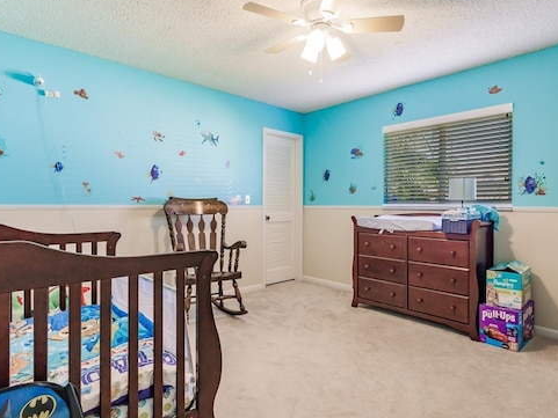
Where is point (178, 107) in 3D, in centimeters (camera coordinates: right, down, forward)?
(-99, -101, 339)

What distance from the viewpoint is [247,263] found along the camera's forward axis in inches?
155

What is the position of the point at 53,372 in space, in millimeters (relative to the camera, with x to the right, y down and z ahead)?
(-659, 483, 1029)

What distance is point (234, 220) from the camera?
382 cm

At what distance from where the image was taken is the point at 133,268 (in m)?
1.06

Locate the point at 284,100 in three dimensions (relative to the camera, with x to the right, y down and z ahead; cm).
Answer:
(8, -129, 395)

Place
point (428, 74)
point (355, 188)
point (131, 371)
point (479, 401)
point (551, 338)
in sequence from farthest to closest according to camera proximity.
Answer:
1. point (355, 188)
2. point (428, 74)
3. point (551, 338)
4. point (479, 401)
5. point (131, 371)

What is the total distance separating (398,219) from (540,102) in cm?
144

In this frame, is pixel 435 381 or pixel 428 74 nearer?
pixel 435 381

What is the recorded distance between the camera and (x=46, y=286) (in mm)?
933

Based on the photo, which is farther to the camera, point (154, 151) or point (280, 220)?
point (280, 220)

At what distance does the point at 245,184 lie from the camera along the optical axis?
3.91 m

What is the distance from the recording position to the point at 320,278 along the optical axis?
4.27 m

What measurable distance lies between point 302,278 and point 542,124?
3.13 meters

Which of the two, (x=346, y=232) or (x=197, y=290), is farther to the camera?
(x=346, y=232)

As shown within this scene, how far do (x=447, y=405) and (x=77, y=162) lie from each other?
310 centimetres

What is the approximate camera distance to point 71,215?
2823 mm

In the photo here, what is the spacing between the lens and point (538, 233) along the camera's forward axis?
2.50 m

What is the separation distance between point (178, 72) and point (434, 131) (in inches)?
100

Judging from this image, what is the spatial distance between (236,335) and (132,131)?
2.02 metres

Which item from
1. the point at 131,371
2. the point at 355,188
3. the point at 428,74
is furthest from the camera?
the point at 355,188

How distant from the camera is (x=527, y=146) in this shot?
8.41 ft

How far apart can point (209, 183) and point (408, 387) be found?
266 cm
